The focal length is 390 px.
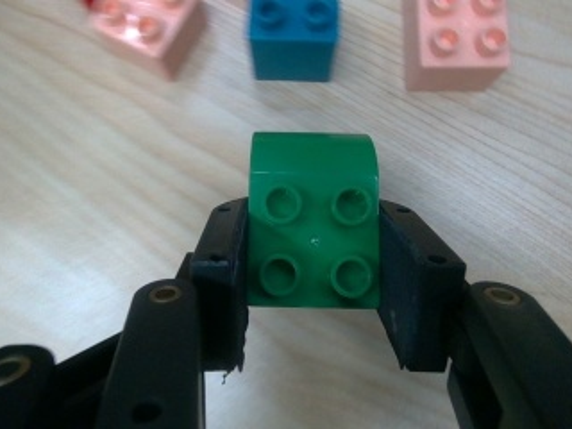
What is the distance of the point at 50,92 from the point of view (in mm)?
160

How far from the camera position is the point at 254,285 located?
0.305ft

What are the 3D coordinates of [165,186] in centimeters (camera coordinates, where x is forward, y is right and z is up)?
(15.3, -4.8, 1.1)

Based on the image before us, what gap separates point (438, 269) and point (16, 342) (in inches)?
6.08

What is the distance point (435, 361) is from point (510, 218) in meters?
0.09

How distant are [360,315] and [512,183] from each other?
78mm

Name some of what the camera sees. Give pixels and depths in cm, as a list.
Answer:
- studded green brick [313,222]: 9.1 cm

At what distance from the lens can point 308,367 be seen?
0.466ft

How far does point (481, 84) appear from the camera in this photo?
152mm

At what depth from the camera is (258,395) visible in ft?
0.46

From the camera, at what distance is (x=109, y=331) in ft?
0.47

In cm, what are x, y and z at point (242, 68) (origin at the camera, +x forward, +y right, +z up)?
(16.1, -1.8, 6.1)

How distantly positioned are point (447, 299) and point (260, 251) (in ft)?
0.14

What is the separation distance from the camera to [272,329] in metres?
0.14

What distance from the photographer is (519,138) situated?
15.5 centimetres
